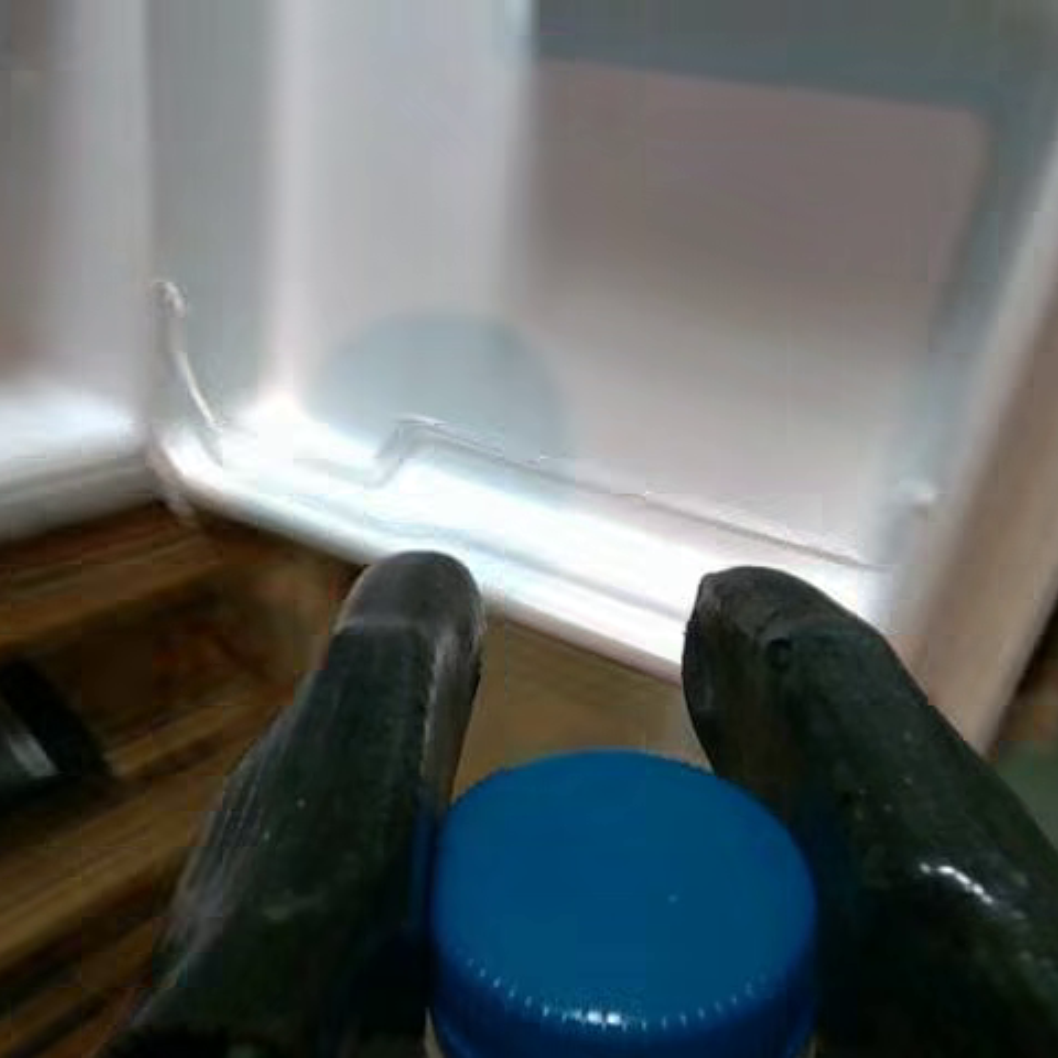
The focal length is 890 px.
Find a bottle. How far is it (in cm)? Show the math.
Pixel: (620, 904)
Edges: (433, 903), (816, 903)
Apparent size = 816 − 433 = 383 px
True size ≈ 2.7 cm
Distance = focal length × true size / apparent size = 890 × 2.7 / 383 = 6.3 cm
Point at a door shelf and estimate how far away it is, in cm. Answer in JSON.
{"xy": [527, 519], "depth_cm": 35.5}
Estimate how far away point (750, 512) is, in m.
0.331
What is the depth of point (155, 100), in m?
0.343
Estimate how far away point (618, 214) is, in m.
0.323
